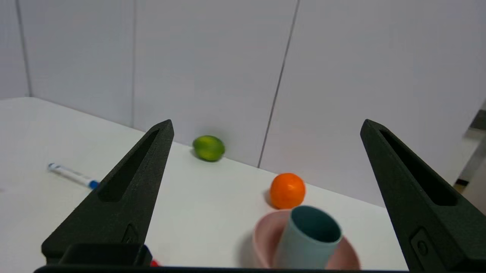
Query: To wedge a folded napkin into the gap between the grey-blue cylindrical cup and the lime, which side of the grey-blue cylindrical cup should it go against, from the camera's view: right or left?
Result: left
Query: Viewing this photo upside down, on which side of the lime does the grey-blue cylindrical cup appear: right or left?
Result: left
